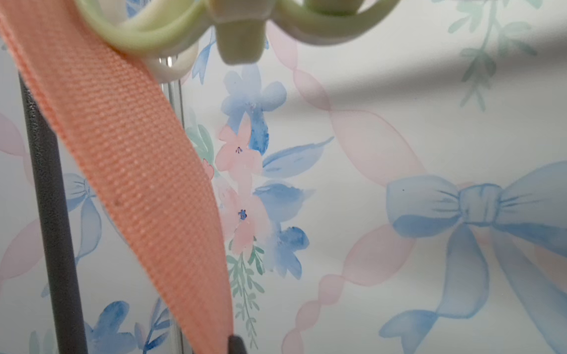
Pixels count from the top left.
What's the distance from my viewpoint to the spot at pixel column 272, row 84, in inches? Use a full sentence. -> The distance from the camera to the spot at pixel column 272, row 84 is 16.0 inches.
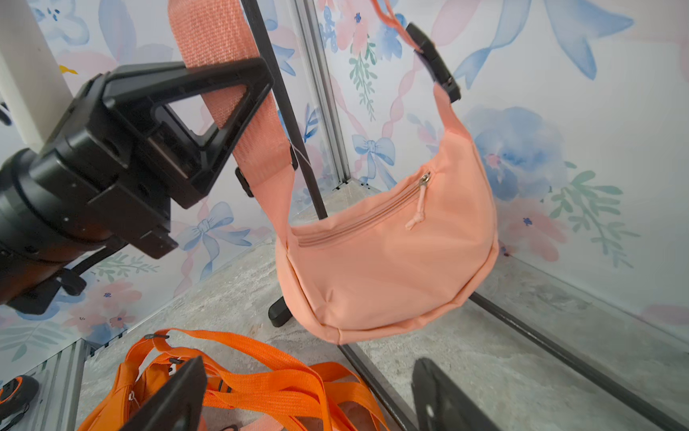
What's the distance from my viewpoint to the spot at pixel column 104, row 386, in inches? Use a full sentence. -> The distance from the camera to the spot at pixel column 104, row 386 is 16.8 inches.
